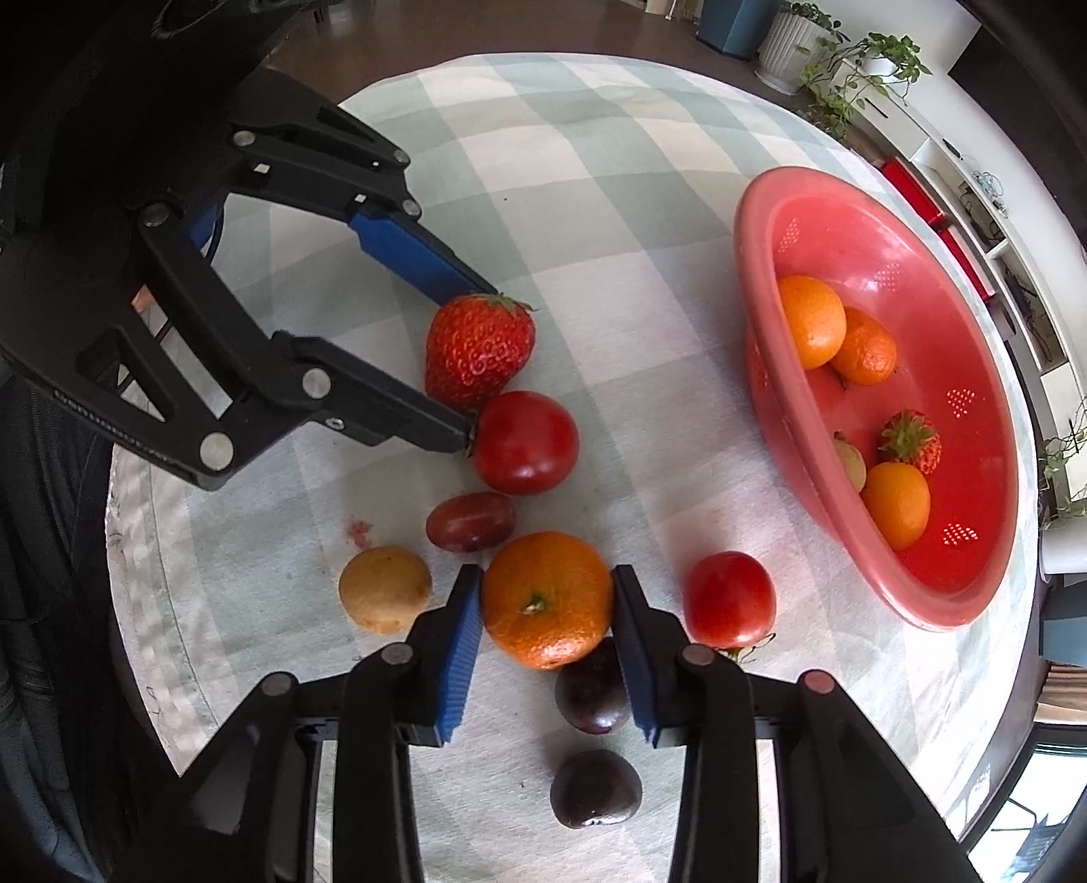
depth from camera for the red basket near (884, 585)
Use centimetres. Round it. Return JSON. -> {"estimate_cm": 8}
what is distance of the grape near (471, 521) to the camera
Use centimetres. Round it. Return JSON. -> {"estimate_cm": 12}
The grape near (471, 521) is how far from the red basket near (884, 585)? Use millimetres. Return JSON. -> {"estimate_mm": 117}
